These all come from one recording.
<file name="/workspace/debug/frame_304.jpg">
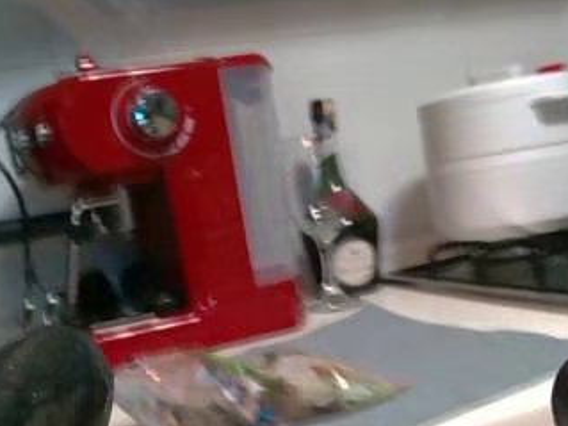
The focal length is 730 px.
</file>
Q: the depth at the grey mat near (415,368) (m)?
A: About 0.456 meters.
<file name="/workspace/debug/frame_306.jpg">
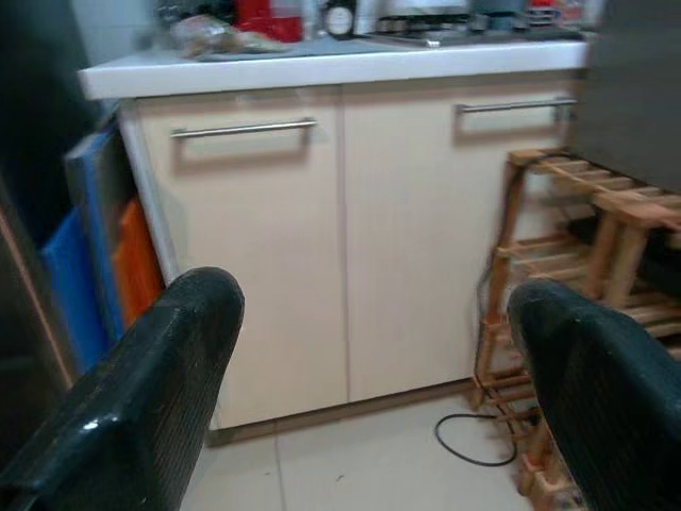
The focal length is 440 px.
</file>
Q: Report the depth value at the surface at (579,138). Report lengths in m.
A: 0.676 meters or so.
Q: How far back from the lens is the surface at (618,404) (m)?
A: About 0.064 meters.
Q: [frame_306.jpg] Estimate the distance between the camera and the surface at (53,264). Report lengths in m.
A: Estimated at 0.447 meters.
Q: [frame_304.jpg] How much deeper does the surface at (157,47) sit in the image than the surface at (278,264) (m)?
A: 0.167 meters behind.
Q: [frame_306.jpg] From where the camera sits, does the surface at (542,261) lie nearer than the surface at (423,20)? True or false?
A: true
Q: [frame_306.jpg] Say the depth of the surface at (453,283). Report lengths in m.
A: Roughly 0.829 meters.
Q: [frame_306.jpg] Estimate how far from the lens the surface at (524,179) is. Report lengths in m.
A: 0.715 meters or so.
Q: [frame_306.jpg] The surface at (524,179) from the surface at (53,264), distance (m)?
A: Around 0.676 meters.
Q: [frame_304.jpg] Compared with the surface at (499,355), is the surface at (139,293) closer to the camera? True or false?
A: false
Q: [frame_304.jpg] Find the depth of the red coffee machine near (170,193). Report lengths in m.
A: 0.672 meters or so.
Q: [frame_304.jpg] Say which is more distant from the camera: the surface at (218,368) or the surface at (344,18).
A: I think the surface at (344,18).
